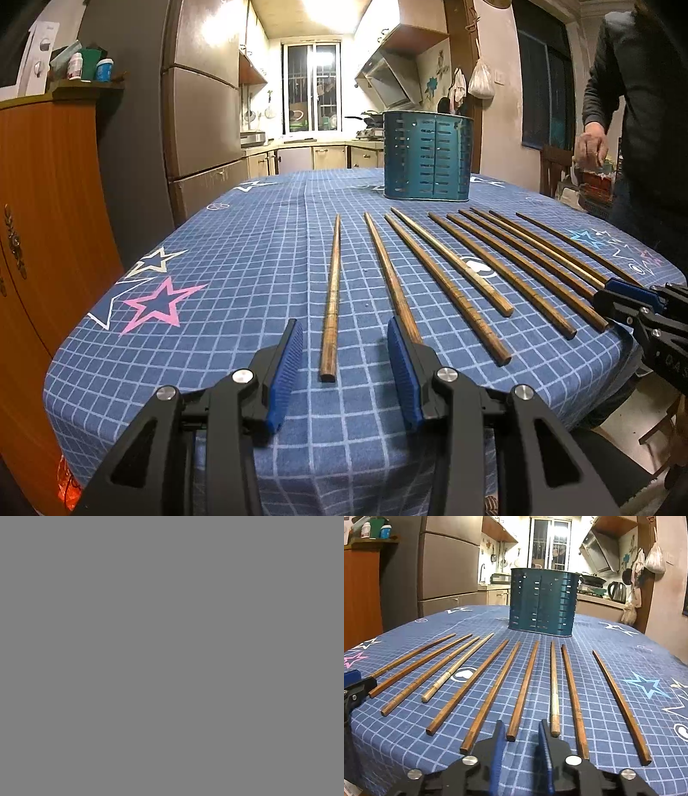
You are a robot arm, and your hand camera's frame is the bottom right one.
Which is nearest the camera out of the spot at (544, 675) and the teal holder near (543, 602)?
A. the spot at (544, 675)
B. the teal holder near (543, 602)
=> A
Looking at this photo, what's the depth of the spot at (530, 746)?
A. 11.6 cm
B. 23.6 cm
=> A
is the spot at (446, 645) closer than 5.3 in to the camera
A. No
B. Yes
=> A
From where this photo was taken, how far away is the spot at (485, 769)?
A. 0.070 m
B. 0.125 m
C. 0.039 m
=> A
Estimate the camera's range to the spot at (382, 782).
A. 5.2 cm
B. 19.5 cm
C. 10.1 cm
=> C
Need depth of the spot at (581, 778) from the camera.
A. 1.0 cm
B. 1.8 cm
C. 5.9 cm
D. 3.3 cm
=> C
